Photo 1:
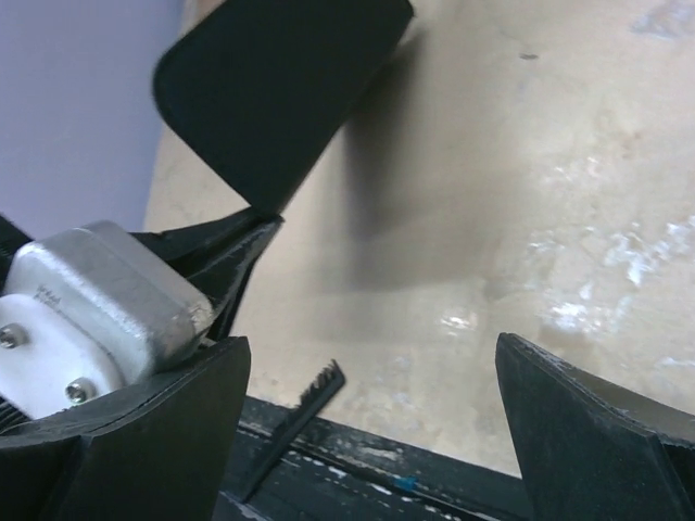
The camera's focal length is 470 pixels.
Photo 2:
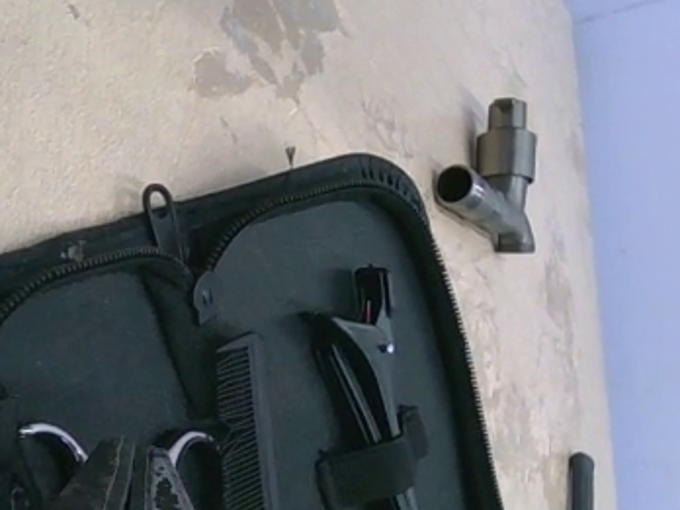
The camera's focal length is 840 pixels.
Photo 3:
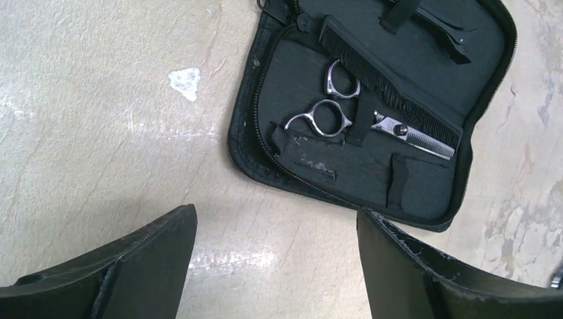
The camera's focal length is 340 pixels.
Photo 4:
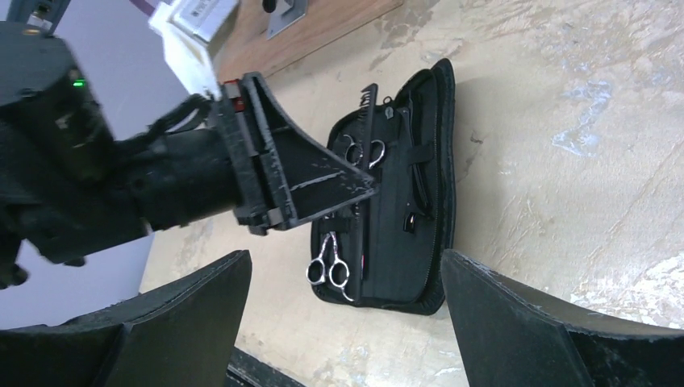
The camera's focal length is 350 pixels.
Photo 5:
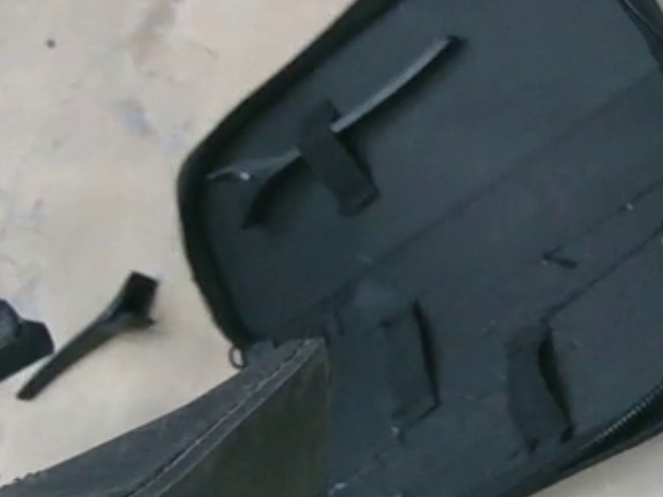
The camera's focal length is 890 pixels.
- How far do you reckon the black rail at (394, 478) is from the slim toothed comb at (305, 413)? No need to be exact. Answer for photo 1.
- 10 centimetres
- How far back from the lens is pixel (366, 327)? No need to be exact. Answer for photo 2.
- 23 centimetres
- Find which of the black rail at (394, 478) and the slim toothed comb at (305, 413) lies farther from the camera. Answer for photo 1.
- The slim toothed comb
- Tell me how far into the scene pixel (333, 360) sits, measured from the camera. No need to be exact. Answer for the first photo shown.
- 38 centimetres
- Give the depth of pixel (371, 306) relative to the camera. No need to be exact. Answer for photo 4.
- 32 centimetres
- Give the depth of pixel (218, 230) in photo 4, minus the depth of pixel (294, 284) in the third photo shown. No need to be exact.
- 34 centimetres
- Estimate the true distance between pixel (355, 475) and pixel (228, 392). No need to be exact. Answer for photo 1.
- 24 centimetres
